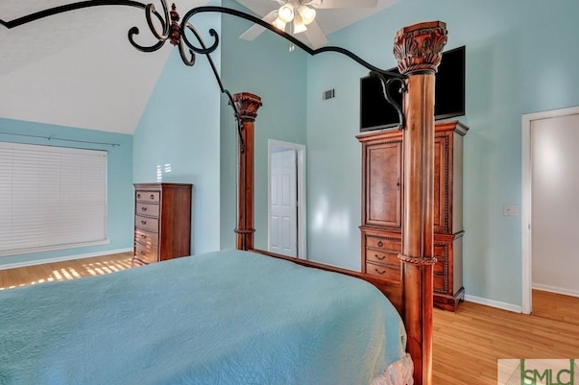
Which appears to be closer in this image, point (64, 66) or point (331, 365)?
point (331, 365)

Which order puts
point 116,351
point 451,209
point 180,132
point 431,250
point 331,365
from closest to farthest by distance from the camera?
1. point 116,351
2. point 331,365
3. point 431,250
4. point 451,209
5. point 180,132

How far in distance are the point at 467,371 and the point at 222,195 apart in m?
2.89

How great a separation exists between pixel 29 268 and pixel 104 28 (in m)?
3.88

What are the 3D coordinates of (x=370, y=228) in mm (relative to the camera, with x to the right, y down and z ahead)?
(955, 432, 3325)

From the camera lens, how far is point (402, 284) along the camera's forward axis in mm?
1301

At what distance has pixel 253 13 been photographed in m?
4.06

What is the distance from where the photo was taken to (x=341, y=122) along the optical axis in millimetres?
4280

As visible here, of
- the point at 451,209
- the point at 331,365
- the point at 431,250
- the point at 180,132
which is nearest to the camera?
the point at 331,365

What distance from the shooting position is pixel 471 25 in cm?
322

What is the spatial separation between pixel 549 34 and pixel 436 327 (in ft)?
10.0

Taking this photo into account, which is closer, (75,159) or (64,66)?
(64,66)

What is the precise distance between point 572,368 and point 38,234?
6.81 meters

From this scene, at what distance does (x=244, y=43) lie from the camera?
150 inches

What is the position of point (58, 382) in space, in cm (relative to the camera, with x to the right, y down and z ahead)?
(-53, 43, 63)

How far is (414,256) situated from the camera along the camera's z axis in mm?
1260

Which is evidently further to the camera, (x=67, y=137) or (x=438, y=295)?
(x=67, y=137)

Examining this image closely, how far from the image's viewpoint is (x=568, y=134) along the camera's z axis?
340cm

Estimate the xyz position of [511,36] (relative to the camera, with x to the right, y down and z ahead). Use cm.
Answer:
(233, -164, 298)

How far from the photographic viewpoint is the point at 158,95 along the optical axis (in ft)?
16.1

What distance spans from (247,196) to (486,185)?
8.79 ft

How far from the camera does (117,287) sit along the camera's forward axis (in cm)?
125

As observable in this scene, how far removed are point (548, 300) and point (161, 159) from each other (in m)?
5.62
